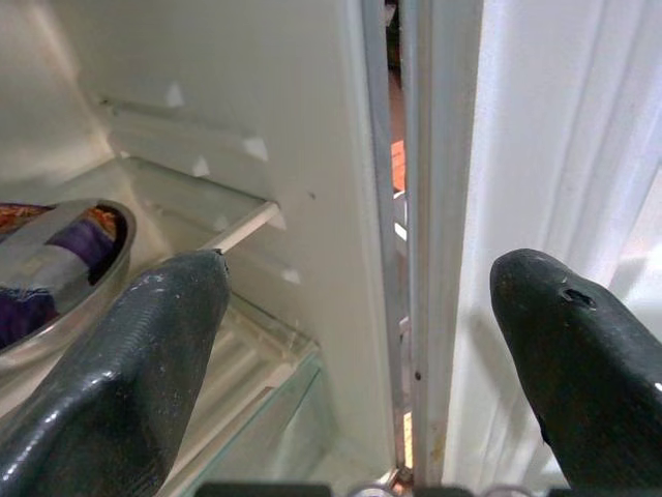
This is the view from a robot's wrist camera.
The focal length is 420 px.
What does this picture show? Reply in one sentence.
It shows the inside of an open refrigerator, with a metal bowl holding a patterned packet on a shelf and two black gripper fingers in front.

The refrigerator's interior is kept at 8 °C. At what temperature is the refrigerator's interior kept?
The refrigerator's interior is kept at 8 °C.

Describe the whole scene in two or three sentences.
A gripper with two dark, shiny fingers is in front of an open refrigerator. On the left, a round metal bowl holding a purple, orange and grey item sits on a shelf, and the pale door is on the right. A narrow gap between the fridge body and the door gives a glimpse of the room behind.

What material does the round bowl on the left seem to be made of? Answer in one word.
Metal

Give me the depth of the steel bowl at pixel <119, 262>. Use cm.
27.6

